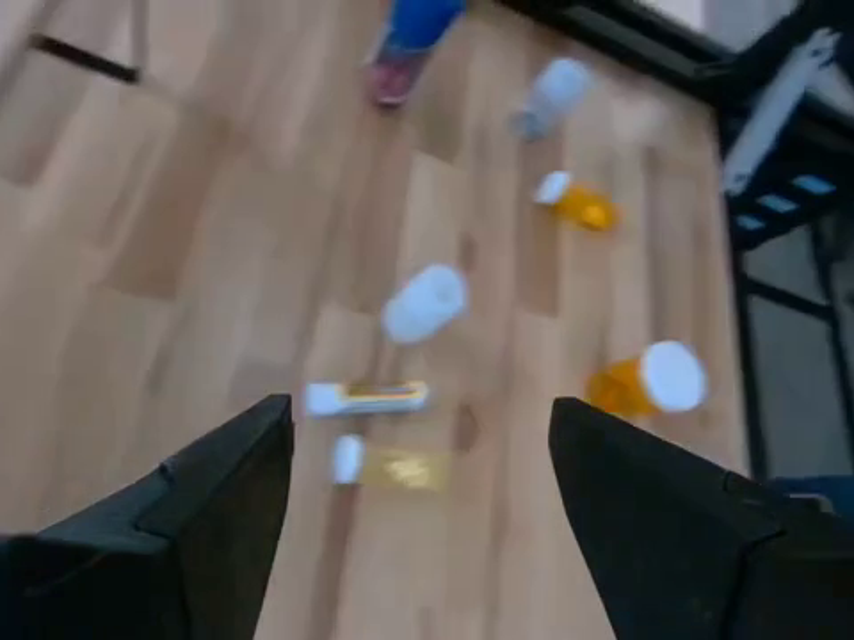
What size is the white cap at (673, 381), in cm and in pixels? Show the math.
Real span ≈ 4.6 cm
Endpoints: (673, 342), (673, 411)
Apparent span = 411 - 342 = 69 px
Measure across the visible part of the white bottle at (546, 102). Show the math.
Real span ≈ 6.8 cm
Endpoints: (522, 134), (579, 63)
Apparent span = sqrt((579 - 522)^2 + (134 - 63)^2) = 91 px
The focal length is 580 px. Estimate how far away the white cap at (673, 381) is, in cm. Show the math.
Depth = focal length * real span / apparent span = 580 * 4.6 / 69 = 38.7 cm
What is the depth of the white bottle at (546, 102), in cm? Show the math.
Depth = focal length * real span / apparent span = 580 * 6.8 / 91 = 43.3 cm
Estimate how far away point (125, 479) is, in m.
0.297
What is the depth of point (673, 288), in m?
0.491
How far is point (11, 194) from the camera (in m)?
0.321
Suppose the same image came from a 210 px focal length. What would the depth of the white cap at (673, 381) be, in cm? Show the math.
Depth = focal length * real span / apparent span = 210 * 4.6 / 69 = 14.0 cm
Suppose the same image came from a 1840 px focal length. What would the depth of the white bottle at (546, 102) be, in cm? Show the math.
Depth = focal length * real span / apparent span = 1840 * 6.8 / 91 = 137.5 cm
